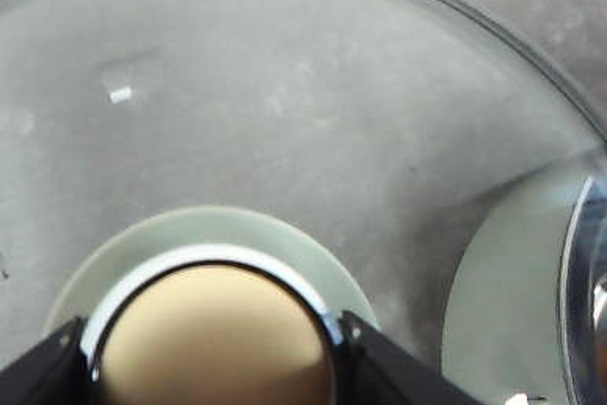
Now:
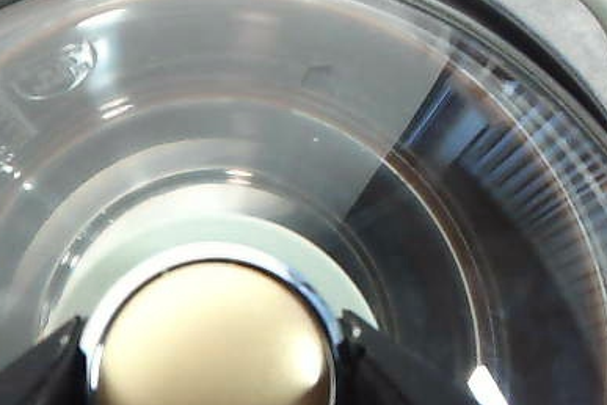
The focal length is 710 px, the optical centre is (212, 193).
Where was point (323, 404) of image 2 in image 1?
moved
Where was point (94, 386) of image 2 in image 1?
moved
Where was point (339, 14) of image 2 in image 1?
out of view
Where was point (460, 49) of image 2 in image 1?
out of view
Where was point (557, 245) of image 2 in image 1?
out of view
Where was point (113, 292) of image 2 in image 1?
moved
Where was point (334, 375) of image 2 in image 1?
moved
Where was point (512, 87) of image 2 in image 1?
out of view
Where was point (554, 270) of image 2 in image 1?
out of view
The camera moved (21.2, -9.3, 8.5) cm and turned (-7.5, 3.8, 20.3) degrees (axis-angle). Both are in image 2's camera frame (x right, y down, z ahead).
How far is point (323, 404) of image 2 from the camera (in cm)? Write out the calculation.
In image 1: it moved, so can't triangulate
Depth by eye ≈ 11.8 cm
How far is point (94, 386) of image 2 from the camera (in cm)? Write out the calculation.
In image 1: it moved, so can't triangulate
Depth by eye ≈ 12.1 cm
